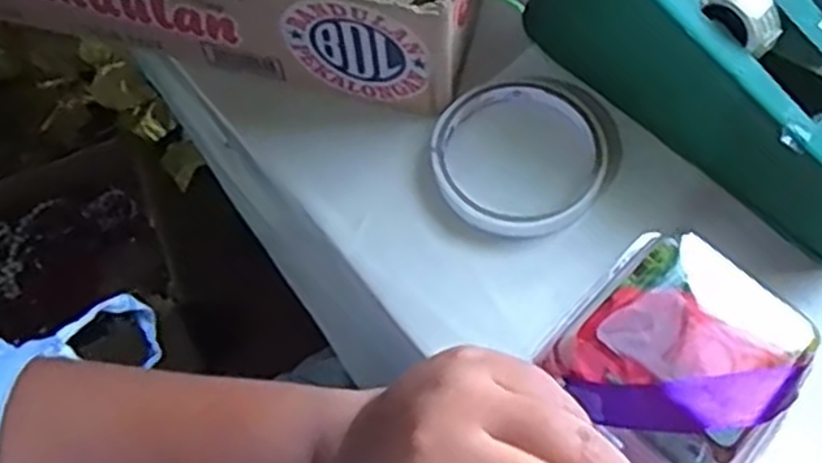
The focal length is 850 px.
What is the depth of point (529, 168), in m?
0.422
